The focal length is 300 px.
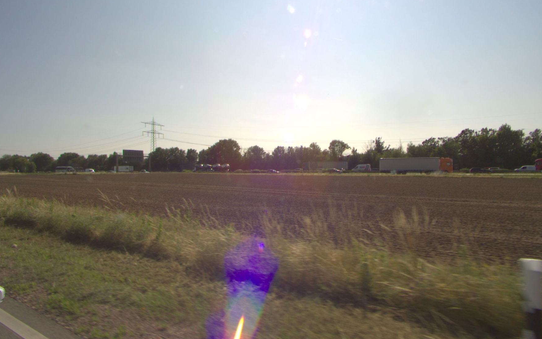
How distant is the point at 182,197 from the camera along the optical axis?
858 inches

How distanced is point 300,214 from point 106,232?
9.42 metres

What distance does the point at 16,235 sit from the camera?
24.7 ft

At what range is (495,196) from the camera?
83.1ft

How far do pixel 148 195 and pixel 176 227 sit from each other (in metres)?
16.2

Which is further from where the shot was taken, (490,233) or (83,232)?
(490,233)

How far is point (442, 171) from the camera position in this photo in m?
71.4

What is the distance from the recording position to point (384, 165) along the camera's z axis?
3081 inches

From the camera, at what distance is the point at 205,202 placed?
1912 cm

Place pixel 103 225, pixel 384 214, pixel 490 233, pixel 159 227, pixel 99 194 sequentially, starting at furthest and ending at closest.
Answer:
pixel 99 194 > pixel 384 214 > pixel 490 233 > pixel 103 225 > pixel 159 227

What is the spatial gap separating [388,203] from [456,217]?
6106 mm

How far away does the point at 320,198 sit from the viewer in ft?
74.3

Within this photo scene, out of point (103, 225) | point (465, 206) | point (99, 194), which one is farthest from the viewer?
point (99, 194)

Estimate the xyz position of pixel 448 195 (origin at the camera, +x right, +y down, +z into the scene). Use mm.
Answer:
(15442, 2169, 26255)

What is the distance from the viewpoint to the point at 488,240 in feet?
30.8

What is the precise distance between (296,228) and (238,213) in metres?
4.24

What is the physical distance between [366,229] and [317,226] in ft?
5.96

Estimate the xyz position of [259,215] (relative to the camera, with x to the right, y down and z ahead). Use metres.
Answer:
(-0.54, 2.08, 14.15)

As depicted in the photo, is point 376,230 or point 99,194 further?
point 99,194

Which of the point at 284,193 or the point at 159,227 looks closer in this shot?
the point at 159,227

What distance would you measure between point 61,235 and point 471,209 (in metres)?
19.2

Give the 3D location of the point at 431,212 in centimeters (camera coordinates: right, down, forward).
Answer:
(825, 213, 1549)

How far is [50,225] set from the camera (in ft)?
27.2
